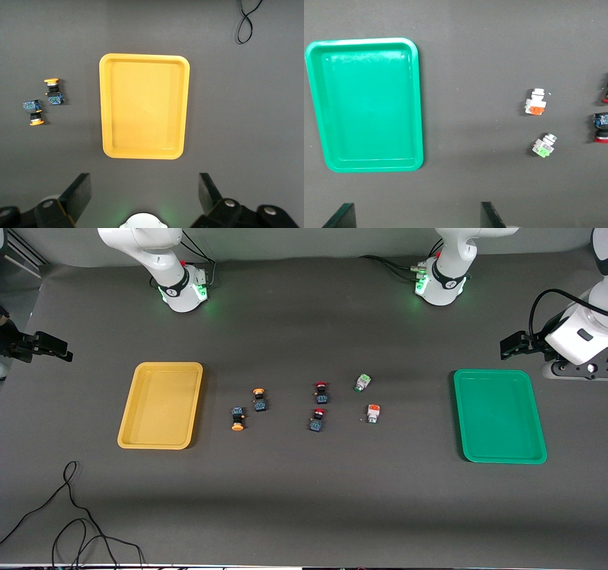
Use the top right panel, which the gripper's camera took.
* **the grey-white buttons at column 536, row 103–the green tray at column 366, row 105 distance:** 0.425 m
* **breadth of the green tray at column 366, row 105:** 0.266 m
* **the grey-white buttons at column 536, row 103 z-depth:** 0.521 m
